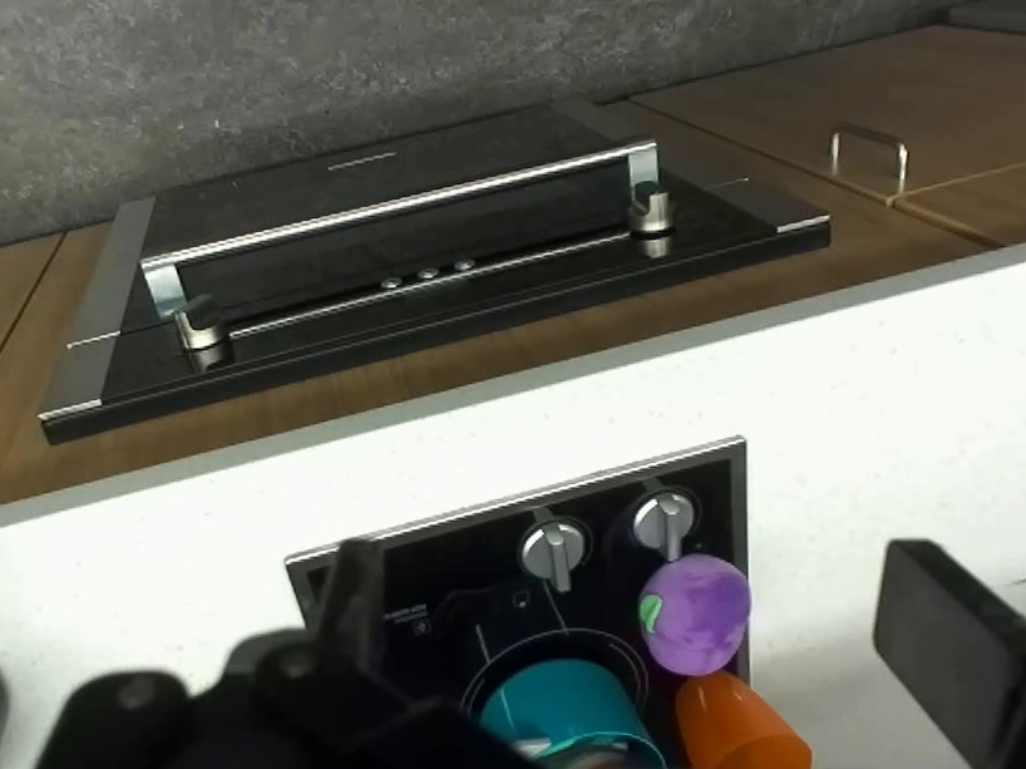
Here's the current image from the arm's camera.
[request] Is the purple ball-like toy less than 1.6 inches wide from edge to edge?
[reply] no
[request] To sit in the horizontal centre of the image, should the purple ball-like toy move right or left?
[reply] left
[request] To put the orange cup at the purple ball-like toy, which way in the frame must it move? Answer with up or down.
[reply] up
